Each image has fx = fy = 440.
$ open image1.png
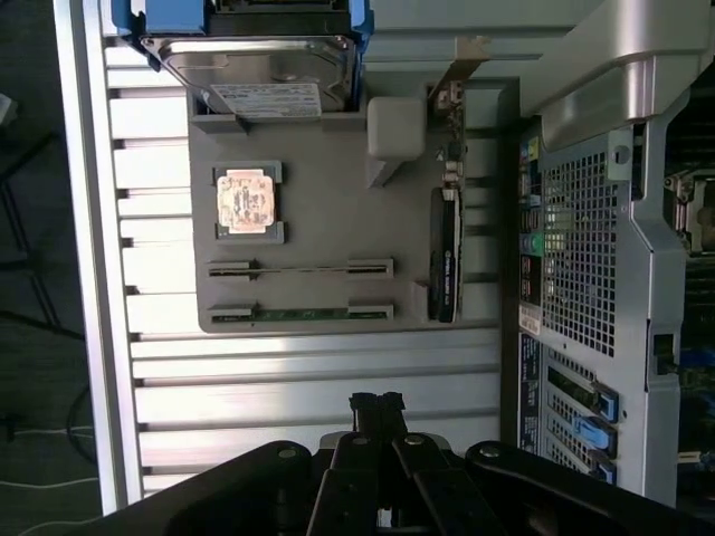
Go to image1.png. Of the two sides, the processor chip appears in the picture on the left.
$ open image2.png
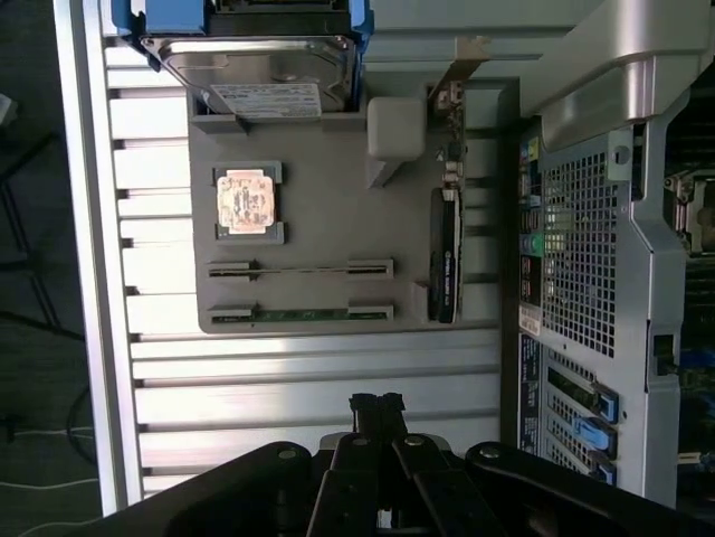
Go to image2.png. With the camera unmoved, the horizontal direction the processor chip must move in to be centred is right.
